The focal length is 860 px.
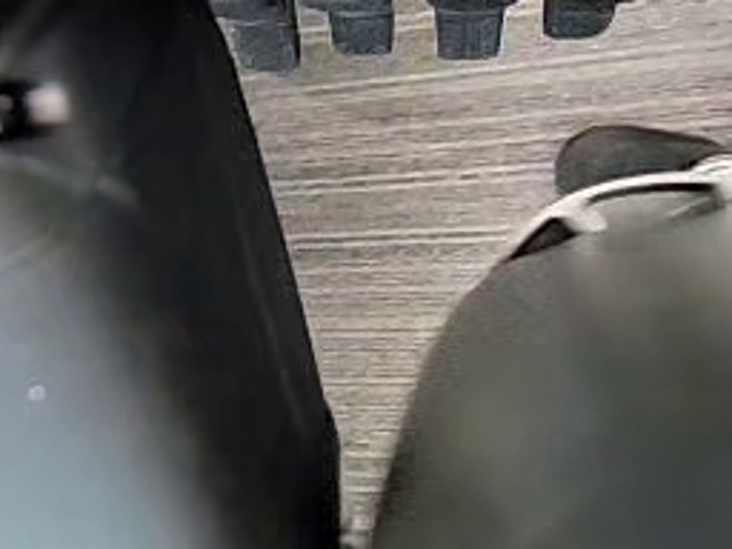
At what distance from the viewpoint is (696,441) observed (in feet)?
0.275

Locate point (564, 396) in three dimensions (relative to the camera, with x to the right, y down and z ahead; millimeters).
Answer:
(20, 12, 86)

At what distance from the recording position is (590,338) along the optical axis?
9.6 centimetres

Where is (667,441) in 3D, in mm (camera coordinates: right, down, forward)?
(29, 16, 83)

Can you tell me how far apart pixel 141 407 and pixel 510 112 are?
0.599m

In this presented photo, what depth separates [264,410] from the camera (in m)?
0.066

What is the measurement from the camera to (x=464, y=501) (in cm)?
7.8

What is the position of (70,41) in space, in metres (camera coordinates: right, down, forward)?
(-0.017, -0.014, 0.050)

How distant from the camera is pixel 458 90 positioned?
640 millimetres

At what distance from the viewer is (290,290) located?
7.6 cm

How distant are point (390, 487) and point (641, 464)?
0.025 meters

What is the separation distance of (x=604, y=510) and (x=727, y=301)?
0.022 meters

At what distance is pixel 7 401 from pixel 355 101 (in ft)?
2.086

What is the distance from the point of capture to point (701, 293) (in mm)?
80

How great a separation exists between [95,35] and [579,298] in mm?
69

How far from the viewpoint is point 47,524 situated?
5.8cm

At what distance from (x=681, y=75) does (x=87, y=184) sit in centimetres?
59.5

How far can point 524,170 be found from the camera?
0.634 metres
